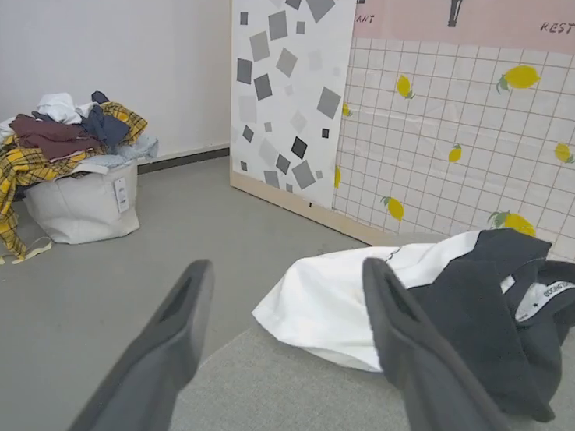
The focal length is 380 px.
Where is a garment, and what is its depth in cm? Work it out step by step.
Pixel: (61, 139)
Opposite edges: (15, 133), (92, 148)
Span in the image = sqrt((92 - 15)**2 + (148 - 133)**2) = 78 px
Real span ~ 21.0 cm
Depth = focal length * real span / span in the image = 380 * 21.0 / 78 = 102.3 cm
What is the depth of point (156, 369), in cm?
7.4
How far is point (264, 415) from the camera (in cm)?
30.1
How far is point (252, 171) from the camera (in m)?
1.563
